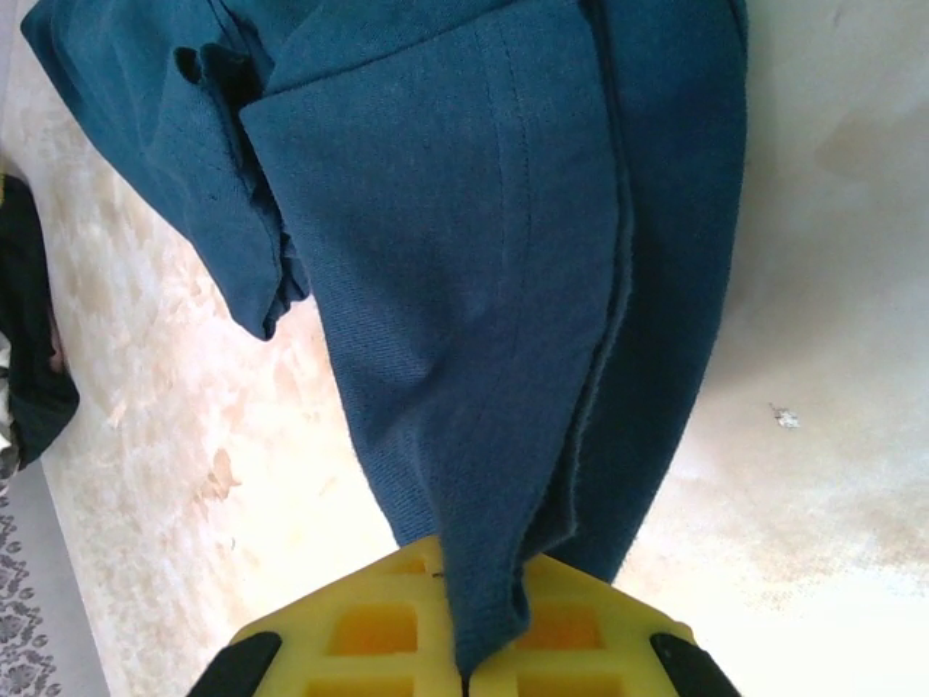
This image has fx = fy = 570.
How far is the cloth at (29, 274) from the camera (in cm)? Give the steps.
Actual size ≈ 26.3 cm
Edge pixels: (20, 180), (48, 446)
Apparent size = √((48 − 20)² + (446 − 180)²) = 267 px
Depth = focal length × actual size / apparent size = 570 × 26.3 / 267 = 56.1 cm
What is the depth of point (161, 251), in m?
0.34
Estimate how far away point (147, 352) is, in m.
0.39
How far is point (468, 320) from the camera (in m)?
0.13
